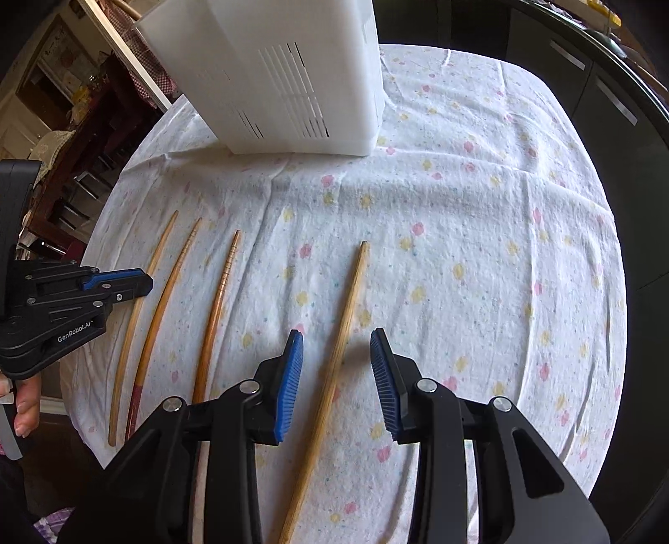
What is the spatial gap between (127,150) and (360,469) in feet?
9.623

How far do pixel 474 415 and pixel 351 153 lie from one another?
6.75 inches

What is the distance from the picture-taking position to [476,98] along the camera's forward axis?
0.173 meters

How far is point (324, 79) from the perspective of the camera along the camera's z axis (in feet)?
0.361

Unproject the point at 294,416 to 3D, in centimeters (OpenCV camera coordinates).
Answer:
(-2.1, 7.6, 12.4)

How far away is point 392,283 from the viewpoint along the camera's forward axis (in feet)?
0.451

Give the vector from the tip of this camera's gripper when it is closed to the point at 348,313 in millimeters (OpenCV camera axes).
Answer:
(7, -17, 6)

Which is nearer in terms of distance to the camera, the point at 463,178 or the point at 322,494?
the point at 322,494

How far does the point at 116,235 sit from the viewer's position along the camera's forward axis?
0.219 meters

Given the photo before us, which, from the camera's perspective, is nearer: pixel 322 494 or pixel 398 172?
pixel 322 494

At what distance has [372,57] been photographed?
0.106 meters

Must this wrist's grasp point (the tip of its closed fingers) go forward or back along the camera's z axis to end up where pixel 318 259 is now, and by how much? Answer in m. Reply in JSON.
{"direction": "forward", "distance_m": 0.022}

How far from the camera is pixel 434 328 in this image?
12.5 centimetres

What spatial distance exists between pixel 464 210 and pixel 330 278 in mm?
92

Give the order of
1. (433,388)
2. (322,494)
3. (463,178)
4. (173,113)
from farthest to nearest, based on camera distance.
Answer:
1. (173,113)
2. (463,178)
3. (322,494)
4. (433,388)

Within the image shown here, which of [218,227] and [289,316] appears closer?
[289,316]

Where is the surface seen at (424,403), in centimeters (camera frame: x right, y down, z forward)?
(2.9, 4.0, 7.0)

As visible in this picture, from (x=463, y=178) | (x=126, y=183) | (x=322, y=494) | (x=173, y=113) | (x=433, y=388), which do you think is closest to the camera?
(x=433, y=388)

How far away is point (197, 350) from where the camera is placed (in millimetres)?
149

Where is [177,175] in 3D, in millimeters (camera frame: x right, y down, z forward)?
(-161, -105, 218)

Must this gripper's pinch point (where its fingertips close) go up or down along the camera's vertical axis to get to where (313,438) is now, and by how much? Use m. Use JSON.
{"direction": "down", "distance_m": 0.050}

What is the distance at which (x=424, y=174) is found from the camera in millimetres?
153

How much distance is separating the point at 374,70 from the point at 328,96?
0.118 ft

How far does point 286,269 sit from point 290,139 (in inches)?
3.84

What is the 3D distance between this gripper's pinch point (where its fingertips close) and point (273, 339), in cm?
3.7

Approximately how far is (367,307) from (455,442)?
0.295ft

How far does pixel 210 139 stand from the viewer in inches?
8.87
